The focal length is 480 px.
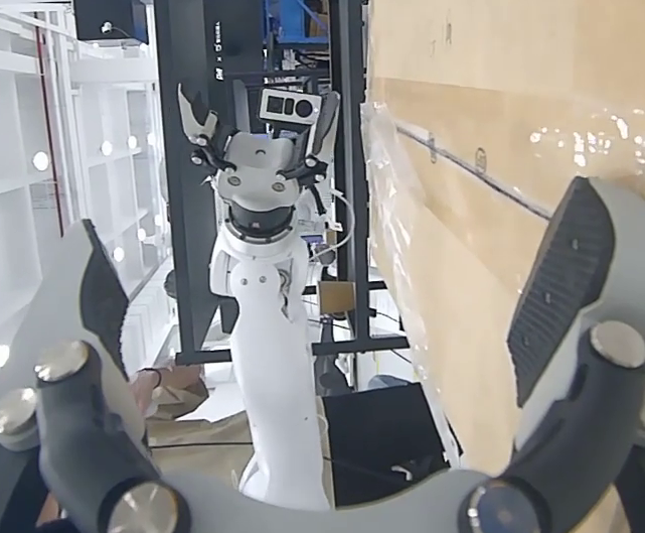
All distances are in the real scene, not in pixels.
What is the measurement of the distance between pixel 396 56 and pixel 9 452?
251mm

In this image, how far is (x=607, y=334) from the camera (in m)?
0.073

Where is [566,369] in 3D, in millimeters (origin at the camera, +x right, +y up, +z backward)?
(37, -16, -76)

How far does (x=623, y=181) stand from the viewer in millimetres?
92

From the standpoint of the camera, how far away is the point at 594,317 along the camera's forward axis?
0.078 m

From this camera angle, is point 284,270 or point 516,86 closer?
point 516,86

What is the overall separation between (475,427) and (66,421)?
16.0cm

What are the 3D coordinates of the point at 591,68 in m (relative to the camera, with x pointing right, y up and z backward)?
(0.058, 0.041, -0.095)

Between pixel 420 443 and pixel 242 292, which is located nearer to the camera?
pixel 242 292

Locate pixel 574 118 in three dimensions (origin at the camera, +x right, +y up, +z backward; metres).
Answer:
(0.058, 0.032, -0.105)

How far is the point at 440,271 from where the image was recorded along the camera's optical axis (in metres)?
0.220

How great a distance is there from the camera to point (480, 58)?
151 mm

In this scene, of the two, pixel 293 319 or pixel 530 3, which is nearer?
pixel 530 3

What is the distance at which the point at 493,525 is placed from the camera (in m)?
0.057

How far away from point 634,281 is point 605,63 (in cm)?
4.6

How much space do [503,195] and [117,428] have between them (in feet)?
0.393

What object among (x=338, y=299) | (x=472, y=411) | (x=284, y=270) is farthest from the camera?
(x=338, y=299)

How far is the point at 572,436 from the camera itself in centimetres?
6.7

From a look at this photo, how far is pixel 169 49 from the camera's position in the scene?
809mm

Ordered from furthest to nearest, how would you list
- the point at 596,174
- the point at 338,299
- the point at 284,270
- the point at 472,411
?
the point at 338,299, the point at 284,270, the point at 472,411, the point at 596,174

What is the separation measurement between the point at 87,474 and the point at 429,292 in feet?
0.614

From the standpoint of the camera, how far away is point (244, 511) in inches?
2.44

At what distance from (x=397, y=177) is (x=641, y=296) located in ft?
0.692
